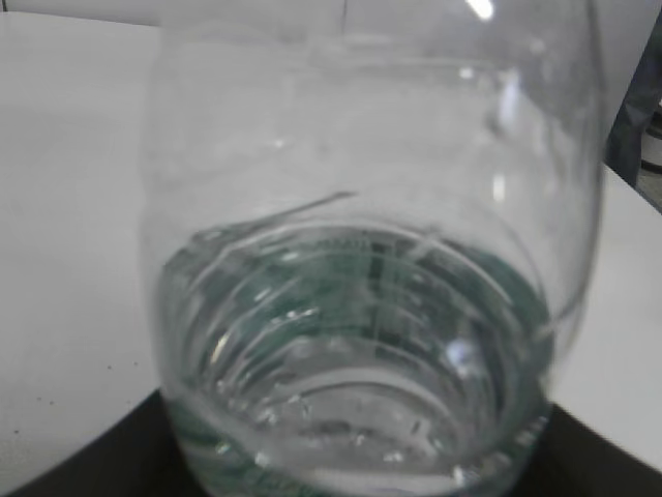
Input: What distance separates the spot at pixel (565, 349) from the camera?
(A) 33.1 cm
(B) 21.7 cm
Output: B
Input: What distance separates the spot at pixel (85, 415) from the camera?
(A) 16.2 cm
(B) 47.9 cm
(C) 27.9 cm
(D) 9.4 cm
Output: A
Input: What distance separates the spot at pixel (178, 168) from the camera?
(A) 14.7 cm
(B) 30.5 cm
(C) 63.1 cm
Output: B
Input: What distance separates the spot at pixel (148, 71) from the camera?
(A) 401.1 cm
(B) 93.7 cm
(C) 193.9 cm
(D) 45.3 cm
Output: D
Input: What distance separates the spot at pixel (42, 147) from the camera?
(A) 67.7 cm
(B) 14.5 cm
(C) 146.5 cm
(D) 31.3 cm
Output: D
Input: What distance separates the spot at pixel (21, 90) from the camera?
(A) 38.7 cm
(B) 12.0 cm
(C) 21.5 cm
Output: A
